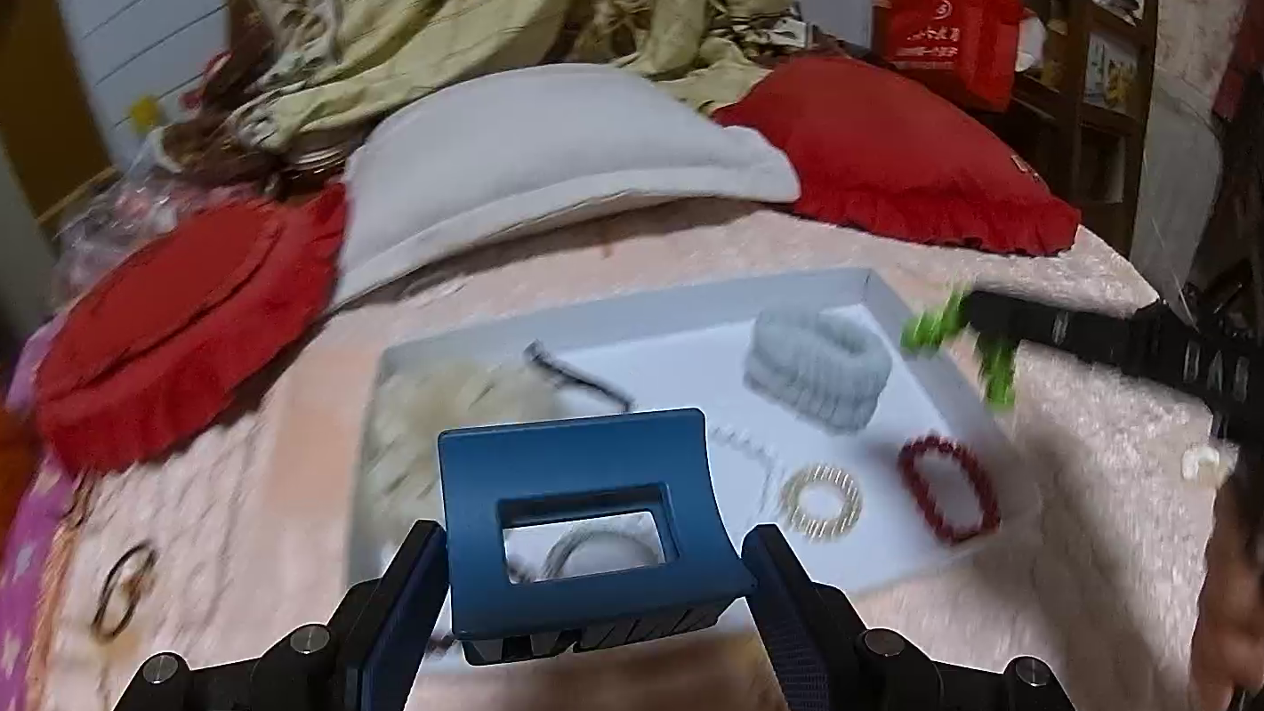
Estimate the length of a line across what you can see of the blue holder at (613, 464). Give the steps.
Real size ≈ 6.0 cm
Opposite edges: (447, 549), (723, 523)
Size in pixels = √((723 − 447)² + (549 − 523)²) = 277 px
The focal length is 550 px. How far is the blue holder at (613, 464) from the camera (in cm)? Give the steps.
Distance = focal length × real size ÷ size in pixels = 550 × 6.0 ÷ 277 = 11.9 cm
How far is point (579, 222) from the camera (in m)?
0.48
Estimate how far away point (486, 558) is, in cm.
10.9
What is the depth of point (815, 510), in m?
0.26
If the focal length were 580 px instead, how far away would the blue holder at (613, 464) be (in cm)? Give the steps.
Distance = focal length × real size ÷ size in pixels = 580 × 6.0 ÷ 277 = 12.6 cm
